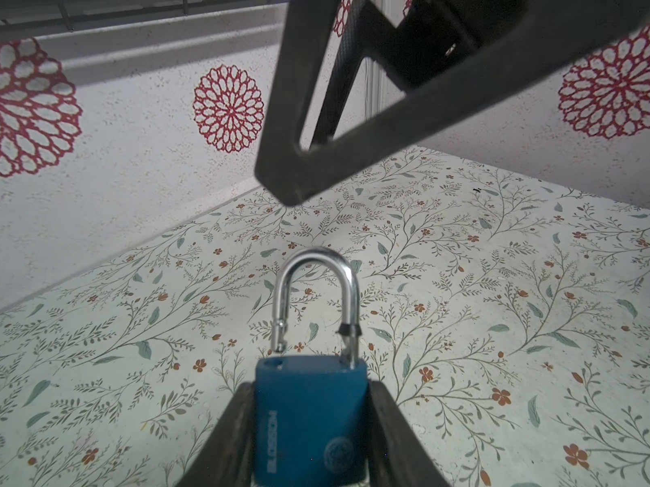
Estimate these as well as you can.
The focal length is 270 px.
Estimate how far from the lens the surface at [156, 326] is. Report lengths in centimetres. 39.2cm.
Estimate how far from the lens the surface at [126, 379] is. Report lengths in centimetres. 33.6cm.
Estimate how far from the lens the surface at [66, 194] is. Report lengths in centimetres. 46.6cm.
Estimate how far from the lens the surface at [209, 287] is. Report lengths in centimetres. 44.2cm.
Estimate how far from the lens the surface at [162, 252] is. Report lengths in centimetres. 51.7cm.
